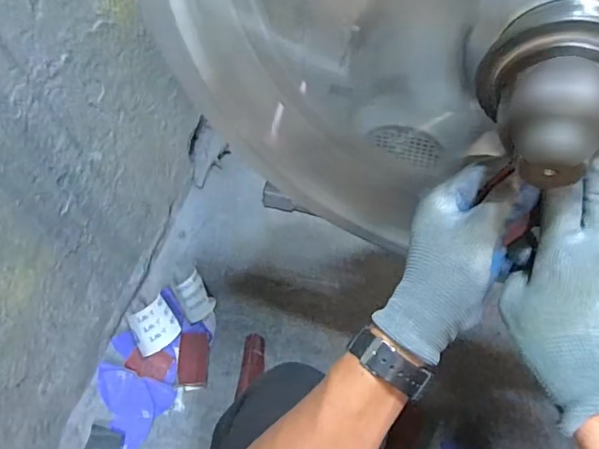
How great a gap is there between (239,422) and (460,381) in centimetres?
50.6

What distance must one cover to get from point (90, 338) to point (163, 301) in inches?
5.60

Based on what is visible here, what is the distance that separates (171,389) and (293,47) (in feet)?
2.09

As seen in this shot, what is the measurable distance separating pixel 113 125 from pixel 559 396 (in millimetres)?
678

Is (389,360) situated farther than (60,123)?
No

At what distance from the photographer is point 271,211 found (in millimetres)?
1001

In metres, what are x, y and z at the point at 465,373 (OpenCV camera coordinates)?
(0.284, 0.255, 0.809)

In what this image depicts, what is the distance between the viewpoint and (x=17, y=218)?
593 millimetres

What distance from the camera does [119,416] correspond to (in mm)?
805

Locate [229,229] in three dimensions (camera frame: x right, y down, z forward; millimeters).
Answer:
(-148, 10, 1004)

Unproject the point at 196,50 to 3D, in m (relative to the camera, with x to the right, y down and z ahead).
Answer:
(-0.078, -0.133, 0.361)

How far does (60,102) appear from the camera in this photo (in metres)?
0.61

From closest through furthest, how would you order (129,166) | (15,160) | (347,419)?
(347,419)
(15,160)
(129,166)

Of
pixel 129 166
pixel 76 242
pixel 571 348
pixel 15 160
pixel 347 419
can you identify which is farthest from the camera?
pixel 129 166

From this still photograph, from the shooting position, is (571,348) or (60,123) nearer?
(571,348)

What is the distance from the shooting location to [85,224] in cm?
73.0

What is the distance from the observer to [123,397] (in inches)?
32.00

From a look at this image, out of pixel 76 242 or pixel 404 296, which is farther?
pixel 76 242

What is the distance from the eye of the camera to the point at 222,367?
86.4 centimetres

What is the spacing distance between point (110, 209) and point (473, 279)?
63.8 cm

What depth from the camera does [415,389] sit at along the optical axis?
0.34 meters

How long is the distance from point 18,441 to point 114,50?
589mm

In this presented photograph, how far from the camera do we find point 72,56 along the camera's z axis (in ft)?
2.01
